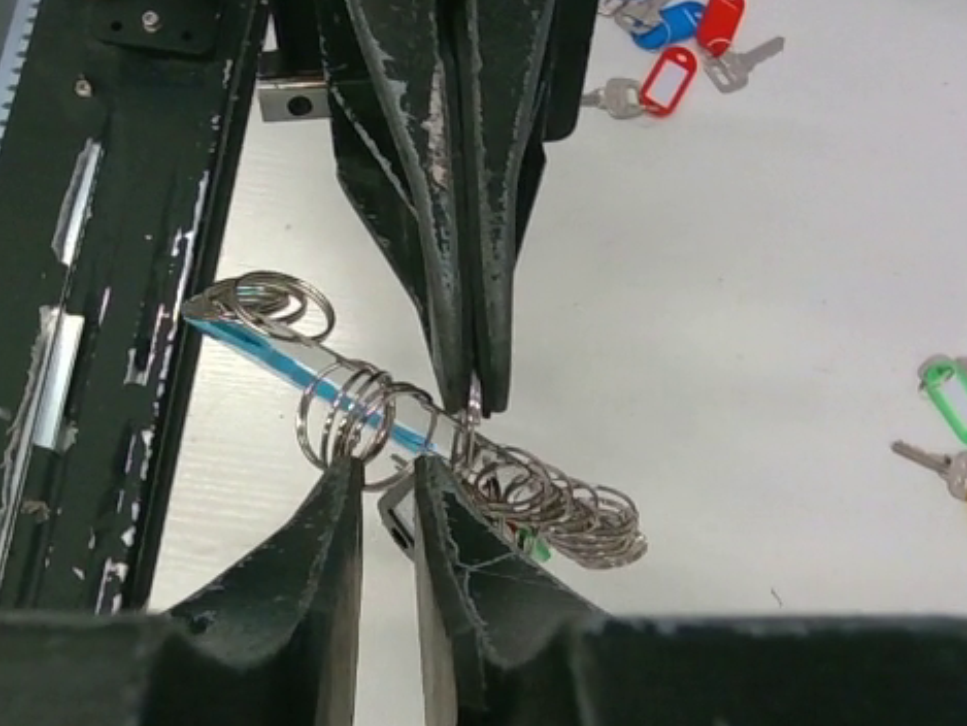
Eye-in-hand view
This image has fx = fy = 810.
Tallying items from right to left across the image, does the green-tagged key at (947, 376) get tallied before the small silver key at (617, 97)?
=> yes
If the green-tagged key at (947, 376) stays put and the small silver key at (617, 97) is nudged sideways toward it, is the small silver key at (617, 97) nudged right or left?
=> right
